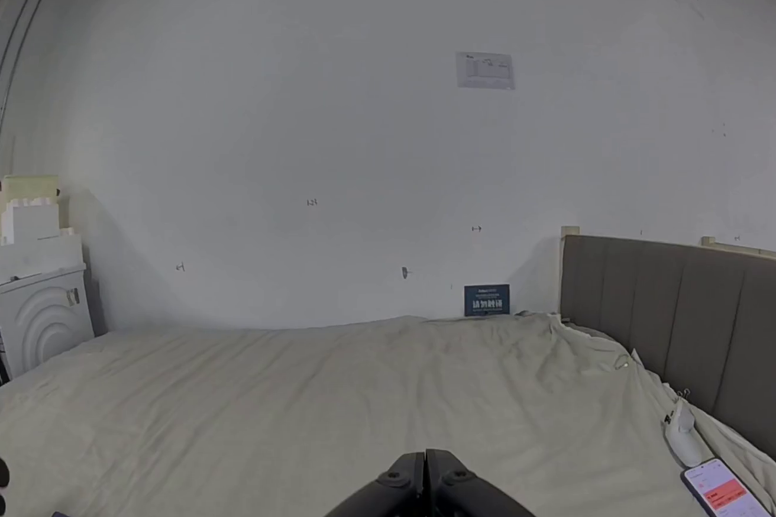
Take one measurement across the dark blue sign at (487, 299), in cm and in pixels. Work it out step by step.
Physical size ≈ 17.4 cm
Edge pixels: (464, 301), (508, 299)
Size in the image = sqrt((508 - 464)^2 + (301 - 299)^2) = 44 px
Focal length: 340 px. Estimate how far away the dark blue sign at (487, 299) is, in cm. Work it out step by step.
Distance from the camera = focal length * physical size / size in the image = 340 * 17.4 / 44 = 134.5 cm
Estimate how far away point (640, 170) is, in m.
1.19
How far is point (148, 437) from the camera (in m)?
0.45
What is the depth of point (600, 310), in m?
0.87
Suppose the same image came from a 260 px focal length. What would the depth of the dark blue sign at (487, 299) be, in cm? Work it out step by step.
Distance from the camera = focal length * physical size / size in the image = 260 * 17.4 / 44 = 102.8 cm
